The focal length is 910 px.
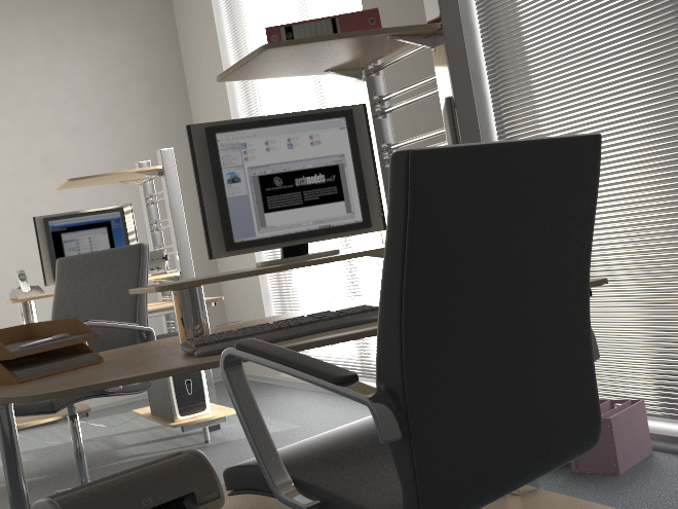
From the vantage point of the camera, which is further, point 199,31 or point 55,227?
point 199,31

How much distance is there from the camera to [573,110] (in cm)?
342

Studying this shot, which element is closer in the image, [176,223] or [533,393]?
[533,393]

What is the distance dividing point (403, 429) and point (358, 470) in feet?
0.94

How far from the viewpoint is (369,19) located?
8.27 feet

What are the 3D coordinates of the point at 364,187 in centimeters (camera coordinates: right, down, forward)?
(7, -19, 263)

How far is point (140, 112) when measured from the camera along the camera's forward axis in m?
6.88

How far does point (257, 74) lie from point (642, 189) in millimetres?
1420

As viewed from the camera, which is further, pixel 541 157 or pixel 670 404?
pixel 670 404

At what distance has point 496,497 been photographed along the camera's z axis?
1.49 m

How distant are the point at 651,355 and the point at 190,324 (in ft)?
5.83

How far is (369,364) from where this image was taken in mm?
5232

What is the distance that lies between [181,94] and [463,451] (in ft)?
19.6

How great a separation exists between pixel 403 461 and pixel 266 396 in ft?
15.1

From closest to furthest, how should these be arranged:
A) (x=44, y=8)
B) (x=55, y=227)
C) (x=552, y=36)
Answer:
1. (x=552, y=36)
2. (x=55, y=227)
3. (x=44, y=8)

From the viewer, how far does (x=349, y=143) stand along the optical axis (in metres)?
2.63

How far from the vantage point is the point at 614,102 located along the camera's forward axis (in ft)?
10.6

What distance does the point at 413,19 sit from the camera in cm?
416

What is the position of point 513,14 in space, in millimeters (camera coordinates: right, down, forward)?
(706, -970, 3646)

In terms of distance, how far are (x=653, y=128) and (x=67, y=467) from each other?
337 cm

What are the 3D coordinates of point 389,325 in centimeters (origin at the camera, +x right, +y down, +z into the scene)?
(8, 11, 136)

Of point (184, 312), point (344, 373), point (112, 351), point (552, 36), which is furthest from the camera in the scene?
point (552, 36)

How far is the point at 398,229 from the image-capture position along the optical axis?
1314 mm
